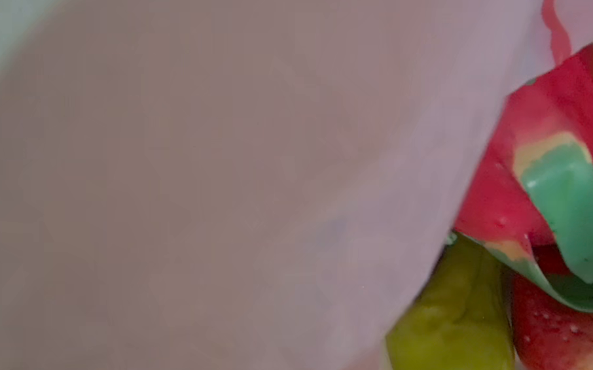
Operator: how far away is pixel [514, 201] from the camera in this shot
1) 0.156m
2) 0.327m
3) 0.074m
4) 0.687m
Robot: 1
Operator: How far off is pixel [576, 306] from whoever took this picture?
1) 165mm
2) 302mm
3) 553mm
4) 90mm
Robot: 1
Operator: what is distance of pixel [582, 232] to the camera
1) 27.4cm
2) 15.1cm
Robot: 2
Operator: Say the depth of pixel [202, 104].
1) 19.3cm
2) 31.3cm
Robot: 2
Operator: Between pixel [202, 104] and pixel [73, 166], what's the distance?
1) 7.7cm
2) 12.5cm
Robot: 2
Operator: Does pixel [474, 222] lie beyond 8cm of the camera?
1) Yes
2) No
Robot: 1
